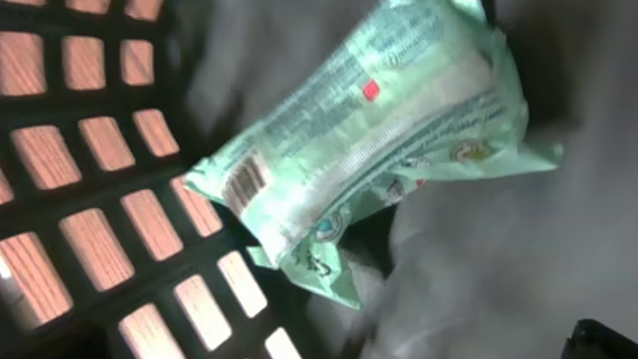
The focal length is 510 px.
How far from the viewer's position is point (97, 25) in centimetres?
16.8

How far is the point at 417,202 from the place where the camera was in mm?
186

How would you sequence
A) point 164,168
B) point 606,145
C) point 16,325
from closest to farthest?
point 16,325, point 606,145, point 164,168

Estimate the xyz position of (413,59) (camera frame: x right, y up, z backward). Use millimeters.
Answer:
(28, 35, -147)

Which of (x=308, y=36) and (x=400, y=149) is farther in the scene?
(x=308, y=36)

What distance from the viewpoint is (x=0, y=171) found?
144mm

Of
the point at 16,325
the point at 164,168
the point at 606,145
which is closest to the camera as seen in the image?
the point at 16,325

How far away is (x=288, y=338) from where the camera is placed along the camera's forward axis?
201 mm

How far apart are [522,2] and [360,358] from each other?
5.89 inches

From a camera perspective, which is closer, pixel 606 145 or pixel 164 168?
pixel 606 145

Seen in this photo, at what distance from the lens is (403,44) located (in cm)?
14.9

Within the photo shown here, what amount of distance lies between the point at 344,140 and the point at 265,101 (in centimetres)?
5.5

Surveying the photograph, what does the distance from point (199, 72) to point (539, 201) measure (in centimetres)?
13.6

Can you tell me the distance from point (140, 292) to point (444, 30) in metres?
0.123

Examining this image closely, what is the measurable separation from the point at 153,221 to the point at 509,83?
0.126m

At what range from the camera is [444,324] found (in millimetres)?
194

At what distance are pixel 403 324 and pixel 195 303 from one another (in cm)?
8.2

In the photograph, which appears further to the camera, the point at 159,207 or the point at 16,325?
the point at 159,207

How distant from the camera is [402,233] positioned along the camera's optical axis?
192 mm

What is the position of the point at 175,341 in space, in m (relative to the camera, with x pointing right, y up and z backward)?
(-0.046, -0.052, -0.163)

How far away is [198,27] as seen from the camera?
195mm

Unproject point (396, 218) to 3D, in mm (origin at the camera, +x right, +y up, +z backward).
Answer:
(29, -15, -191)

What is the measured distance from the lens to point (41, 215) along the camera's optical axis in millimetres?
147
